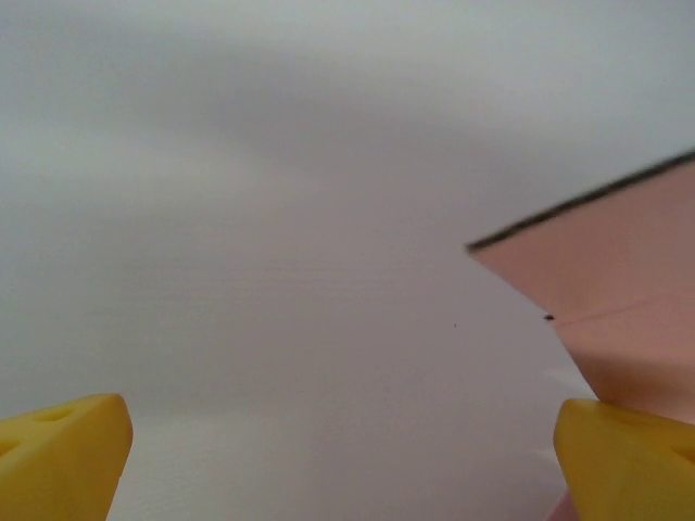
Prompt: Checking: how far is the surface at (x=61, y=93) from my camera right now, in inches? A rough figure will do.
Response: 8 in.

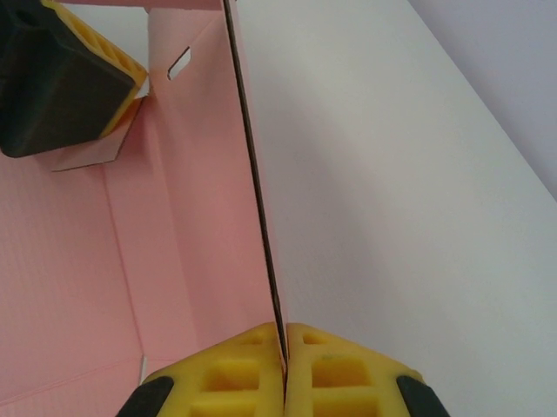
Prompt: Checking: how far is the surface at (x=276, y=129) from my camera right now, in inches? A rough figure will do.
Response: 12 in.

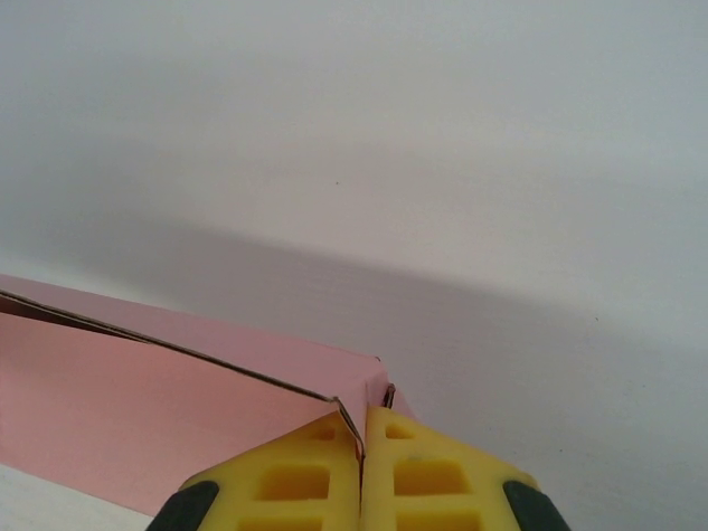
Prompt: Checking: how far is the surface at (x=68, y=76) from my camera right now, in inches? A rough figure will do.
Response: 15 in.

